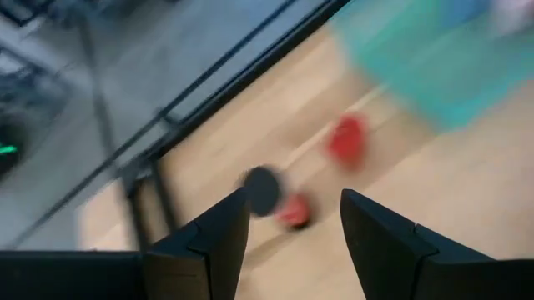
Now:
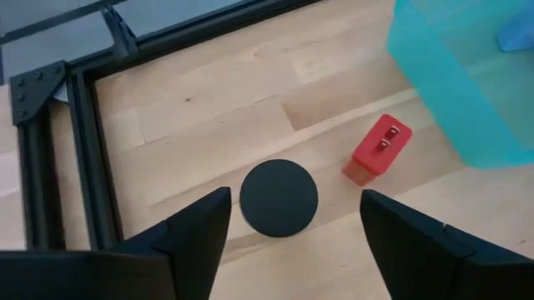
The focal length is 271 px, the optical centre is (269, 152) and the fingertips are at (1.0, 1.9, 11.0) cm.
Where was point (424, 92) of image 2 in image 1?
[383, 88]
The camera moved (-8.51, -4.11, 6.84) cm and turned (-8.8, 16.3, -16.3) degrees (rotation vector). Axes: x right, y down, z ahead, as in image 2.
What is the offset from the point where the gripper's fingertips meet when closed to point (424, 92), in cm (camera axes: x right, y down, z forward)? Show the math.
Match in image 1: (383, 88)
Lens distortion: small
Corrected for the turn = (383, 88) rotated by (8.8, -16.3, 16.3) degrees = (322, 73)
Shift in x = 322 − 424 = -102 px
Pixels from centre = 322 − 269 = 53 px
Depth = (focal length × move right − pixels from centre × move ahead) / shift = (271 × (-8.51) − 53 × 6.84) / (-102) = (-2306.21 − 362.52) / (-102) = -2668.73 / (-102) = 26.2 cm
Right of the camera ≈ 15.1 cm
Down from the camera ≈ -5.9 cm
Offset = (right, down, depth) − fingertips = (15.1, -5.9, 26.2) − (1.0, 1.9, 11.0) = (14.1, -7.8, 15.2) cm
Would closing now pinch that exact spot? no
